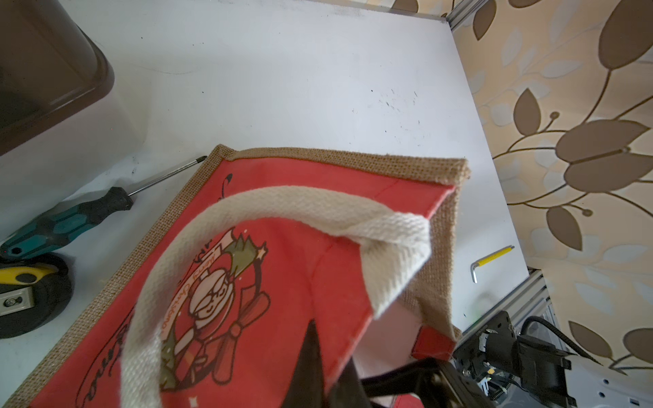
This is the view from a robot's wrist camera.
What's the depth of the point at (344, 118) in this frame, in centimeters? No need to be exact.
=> 44 centimeters
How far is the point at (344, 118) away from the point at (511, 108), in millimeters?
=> 506 millimeters
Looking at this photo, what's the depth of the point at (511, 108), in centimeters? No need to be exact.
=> 62 centimeters
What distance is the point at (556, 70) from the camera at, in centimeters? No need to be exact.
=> 53 centimeters
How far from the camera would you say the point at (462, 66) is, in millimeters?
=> 645 millimeters
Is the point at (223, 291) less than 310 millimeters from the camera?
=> Yes
